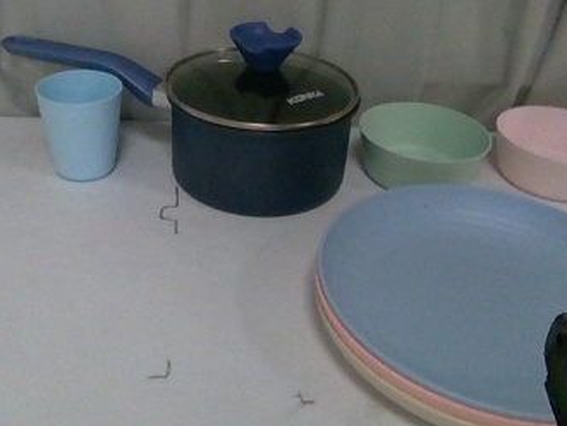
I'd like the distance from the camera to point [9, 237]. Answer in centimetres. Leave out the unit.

53.0

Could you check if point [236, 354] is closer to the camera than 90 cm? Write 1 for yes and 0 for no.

1

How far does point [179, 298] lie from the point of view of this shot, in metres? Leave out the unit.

0.487

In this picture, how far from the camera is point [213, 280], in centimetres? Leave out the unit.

50.7

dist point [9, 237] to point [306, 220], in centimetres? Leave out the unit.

24.5

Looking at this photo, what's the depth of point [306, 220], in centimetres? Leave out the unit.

58.7

